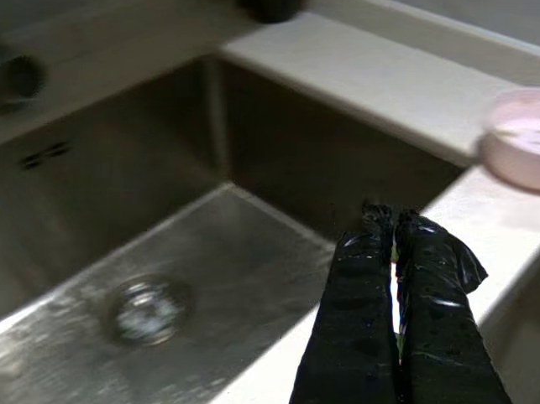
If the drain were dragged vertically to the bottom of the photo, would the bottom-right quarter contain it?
No.
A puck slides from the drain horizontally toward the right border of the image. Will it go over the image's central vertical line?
Yes.
